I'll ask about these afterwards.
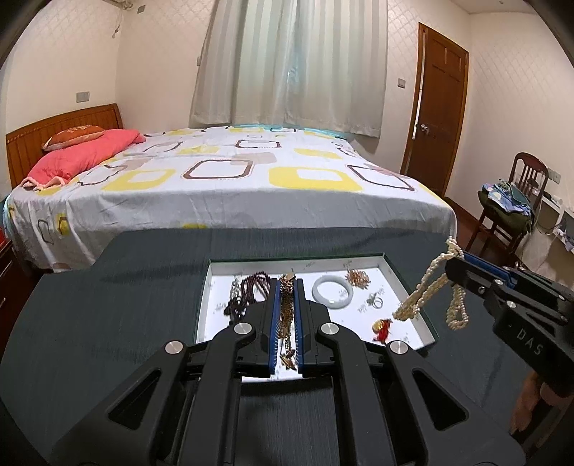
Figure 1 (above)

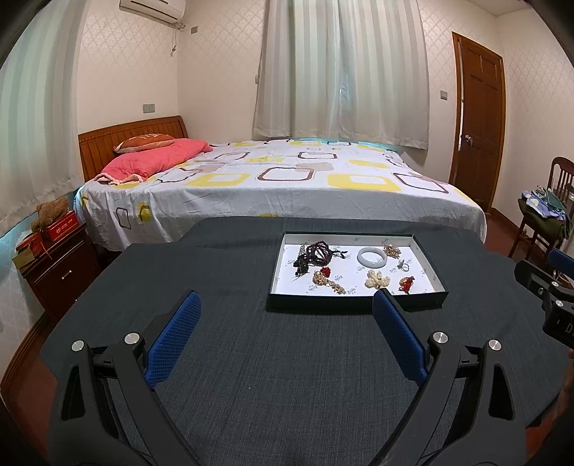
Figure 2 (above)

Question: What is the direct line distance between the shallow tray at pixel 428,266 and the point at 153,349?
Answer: Around 48.7 cm.

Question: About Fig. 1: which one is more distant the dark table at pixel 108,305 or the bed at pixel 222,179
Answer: The bed.

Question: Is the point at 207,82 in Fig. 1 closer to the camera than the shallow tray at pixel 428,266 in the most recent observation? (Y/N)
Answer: N.

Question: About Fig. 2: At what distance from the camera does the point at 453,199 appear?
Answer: Around 62.7 cm.

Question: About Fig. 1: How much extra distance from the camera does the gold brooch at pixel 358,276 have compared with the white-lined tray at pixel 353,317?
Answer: Around 6.5 cm.

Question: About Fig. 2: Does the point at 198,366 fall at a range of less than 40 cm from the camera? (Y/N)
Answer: Y.

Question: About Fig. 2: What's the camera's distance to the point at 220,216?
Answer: Around 74.8 cm.

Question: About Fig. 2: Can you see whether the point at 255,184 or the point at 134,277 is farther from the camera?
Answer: The point at 255,184.

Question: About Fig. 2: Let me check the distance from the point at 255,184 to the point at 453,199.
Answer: Around 72.2 cm.

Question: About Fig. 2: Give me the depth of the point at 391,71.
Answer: Around 141.6 cm.

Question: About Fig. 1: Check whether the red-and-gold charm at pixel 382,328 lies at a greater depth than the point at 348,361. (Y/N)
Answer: Y.

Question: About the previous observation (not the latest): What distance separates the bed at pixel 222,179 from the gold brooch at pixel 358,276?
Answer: Around 43.5 cm.

